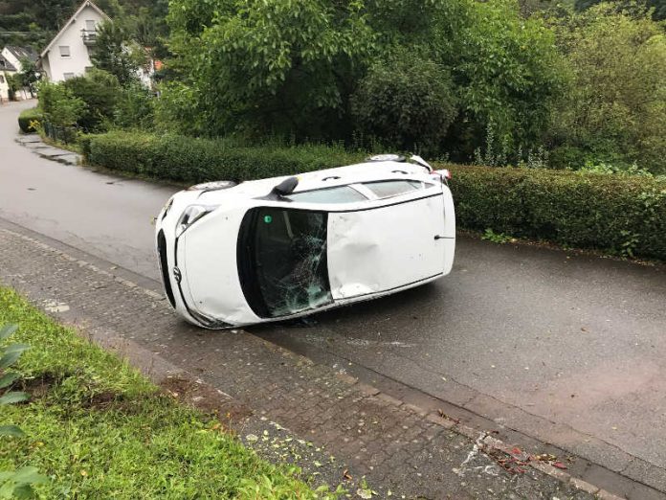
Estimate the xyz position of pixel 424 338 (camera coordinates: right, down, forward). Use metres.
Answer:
(0.95, 0.92, 5.59)

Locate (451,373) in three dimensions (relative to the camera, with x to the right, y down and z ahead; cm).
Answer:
(108, 112, 491)

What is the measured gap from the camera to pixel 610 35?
12.8 metres

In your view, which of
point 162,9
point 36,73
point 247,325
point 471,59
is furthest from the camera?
point 36,73

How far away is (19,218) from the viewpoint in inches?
459

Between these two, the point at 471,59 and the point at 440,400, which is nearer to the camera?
the point at 440,400

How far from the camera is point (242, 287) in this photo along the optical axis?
5.48 m

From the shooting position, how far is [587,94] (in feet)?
41.5

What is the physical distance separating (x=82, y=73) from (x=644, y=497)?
64939 mm

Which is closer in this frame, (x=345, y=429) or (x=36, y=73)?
(x=345, y=429)

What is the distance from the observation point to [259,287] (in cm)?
557

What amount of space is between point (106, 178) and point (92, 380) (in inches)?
549

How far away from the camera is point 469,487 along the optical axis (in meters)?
3.38

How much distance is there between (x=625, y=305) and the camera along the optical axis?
6.07 m

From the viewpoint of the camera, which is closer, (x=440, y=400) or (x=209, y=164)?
(x=440, y=400)

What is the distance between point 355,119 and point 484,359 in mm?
7599

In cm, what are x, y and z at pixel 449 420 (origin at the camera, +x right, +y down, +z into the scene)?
(89, 131, 412)

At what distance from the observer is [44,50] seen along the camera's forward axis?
57.8 metres

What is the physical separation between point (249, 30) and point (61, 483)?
9.56m

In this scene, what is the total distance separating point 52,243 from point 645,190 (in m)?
9.46

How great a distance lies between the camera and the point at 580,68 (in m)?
12.9

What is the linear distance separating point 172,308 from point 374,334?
237cm

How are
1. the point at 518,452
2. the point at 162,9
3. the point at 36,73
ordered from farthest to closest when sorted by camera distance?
1. the point at 36,73
2. the point at 162,9
3. the point at 518,452
